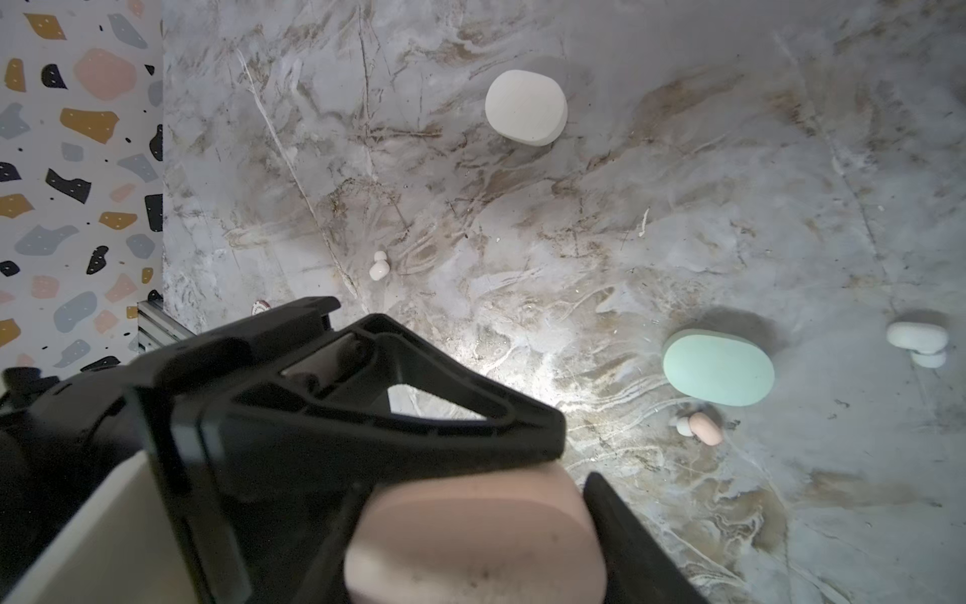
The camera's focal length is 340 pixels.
When shrinking the frame from the right edge only, which survives the crop longest, the paler earbud at pixel (378, 268) or the pink earbud at pixel (703, 429)?
The paler earbud.
Suppose the camera were aimed squarely at the pink earbud at pixel (703, 429). Which way, left or right, should it pan to center the paler earbud at pixel (378, 268)?
Left.
